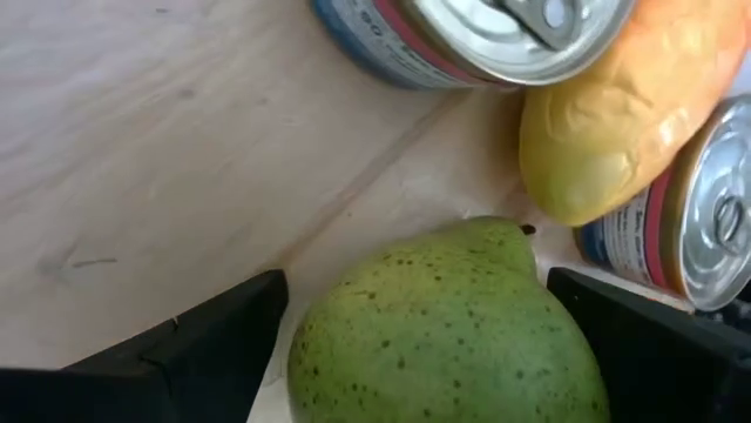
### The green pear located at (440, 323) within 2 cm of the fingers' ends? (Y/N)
N.

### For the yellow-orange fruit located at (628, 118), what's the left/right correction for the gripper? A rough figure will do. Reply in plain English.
The side-to-side move that centers the gripper on the yellow-orange fruit located at (628, 118) is 6 cm right.

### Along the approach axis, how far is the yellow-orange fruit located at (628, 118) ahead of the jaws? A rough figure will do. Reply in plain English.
The fingertips would draw level with the yellow-orange fruit located at (628, 118) after a forward move of 1 cm.

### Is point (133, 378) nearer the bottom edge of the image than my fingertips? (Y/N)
Y.

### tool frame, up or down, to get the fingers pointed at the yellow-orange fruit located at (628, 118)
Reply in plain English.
For pointing at the yellow-orange fruit located at (628, 118), the required vertical shift in the end effector's frame is up.

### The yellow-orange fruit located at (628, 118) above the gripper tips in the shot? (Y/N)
Y.

